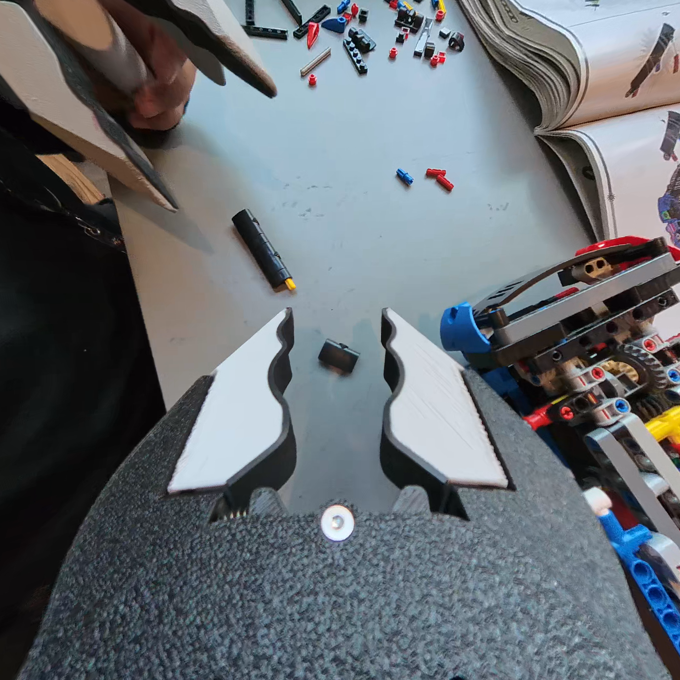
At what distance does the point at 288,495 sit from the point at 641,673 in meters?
0.155

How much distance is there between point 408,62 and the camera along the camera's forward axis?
0.859ft

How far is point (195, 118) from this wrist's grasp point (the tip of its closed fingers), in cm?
22.1

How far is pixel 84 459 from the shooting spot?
0.159 metres

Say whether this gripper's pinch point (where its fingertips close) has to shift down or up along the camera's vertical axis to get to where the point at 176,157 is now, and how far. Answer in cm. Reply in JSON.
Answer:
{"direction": "up", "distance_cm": 13.0}

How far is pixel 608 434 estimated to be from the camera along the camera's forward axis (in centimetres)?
12.2

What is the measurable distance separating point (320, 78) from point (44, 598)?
422 mm

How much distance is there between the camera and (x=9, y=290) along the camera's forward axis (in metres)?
0.149

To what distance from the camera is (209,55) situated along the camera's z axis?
149 millimetres

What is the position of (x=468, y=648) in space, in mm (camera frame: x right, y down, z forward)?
(17, 42, 39)

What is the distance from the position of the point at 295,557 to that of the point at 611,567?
5.5 centimetres

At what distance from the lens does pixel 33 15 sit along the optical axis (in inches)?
4.62

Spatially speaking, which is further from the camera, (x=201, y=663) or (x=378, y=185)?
(x=378, y=185)

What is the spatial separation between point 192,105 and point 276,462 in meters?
0.302

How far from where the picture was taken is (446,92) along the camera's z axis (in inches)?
10.02

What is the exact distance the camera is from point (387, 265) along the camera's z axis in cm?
21.0

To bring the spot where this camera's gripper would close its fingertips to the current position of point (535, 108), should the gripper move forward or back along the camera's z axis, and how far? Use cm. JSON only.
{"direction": "forward", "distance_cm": 10.2}

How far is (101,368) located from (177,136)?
7.46 inches

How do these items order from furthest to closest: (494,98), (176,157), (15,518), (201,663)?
(494,98) > (176,157) > (15,518) > (201,663)

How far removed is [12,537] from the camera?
0.142 m

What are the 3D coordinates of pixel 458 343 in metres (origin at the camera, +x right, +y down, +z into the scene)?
(0.061, 0.002, 0.147)

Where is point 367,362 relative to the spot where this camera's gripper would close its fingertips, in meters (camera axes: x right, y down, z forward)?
(0.019, 0.029, 0.038)

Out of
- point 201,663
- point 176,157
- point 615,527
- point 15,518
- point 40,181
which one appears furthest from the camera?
point 176,157

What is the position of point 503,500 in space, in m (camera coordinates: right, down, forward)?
(0.034, 0.033, 0.059)

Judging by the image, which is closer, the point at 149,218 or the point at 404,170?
the point at 149,218

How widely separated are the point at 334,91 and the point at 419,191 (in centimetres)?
12.2

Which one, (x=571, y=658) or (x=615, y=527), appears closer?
(x=571, y=658)
